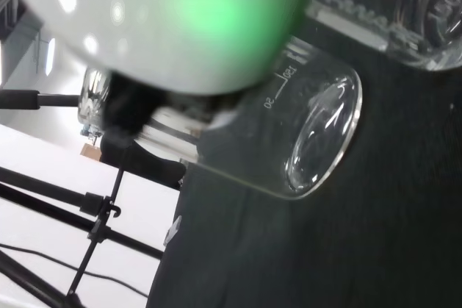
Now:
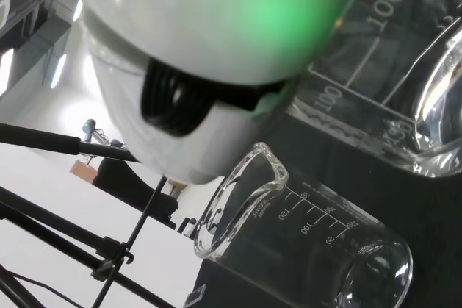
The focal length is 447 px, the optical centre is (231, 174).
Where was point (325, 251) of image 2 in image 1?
[264, 114]
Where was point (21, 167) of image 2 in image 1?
[21, 152]
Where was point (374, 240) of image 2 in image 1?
[319, 83]
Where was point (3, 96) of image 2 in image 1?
[0, 91]
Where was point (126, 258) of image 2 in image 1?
[113, 211]
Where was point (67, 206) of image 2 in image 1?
[74, 184]
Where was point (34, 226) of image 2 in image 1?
[12, 193]
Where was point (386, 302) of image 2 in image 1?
[333, 147]
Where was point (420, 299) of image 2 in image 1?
[368, 126]
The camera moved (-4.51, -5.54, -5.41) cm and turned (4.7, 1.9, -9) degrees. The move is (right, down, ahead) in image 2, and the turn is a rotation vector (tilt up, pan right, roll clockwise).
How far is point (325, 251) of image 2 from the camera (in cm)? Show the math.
Match in image 1: (264, 114)
Lens distortion: small
Without the rotation = (264, 114) rotated by (-4.7, -1.9, 9) degrees = (255, 156)
Disparity in y = 156 - 251 = -95 px
Pixels from centre = 156 - 174 = -18 px
Depth = (focal length * move down - pixels from centre * move ahead) / disparity = (447 * (-5.54) - (-18) * (-5.41)) / (-95) = (-2476.38 - 97.38) / (-95) = -2573.76 / (-95) = 27.1 cm
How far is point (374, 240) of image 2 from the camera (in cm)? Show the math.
Match in image 1: (319, 83)
Lens distortion: small
Without the rotation = (319, 83) rotated by (-4.7, -1.9, 9) degrees = (313, 134)
Disparity in y = 134 - 240 = -106 px
Pixels from centre = 134 - 174 = -40 px
Depth = (focal length * move down - pixels from centre * move ahead) / disparity = (447 * (-5.54) - (-40) * (-5.41)) / (-106) = (-2476.38 - 216.4) / (-106) = -2692.78 / (-106) = 25.4 cm
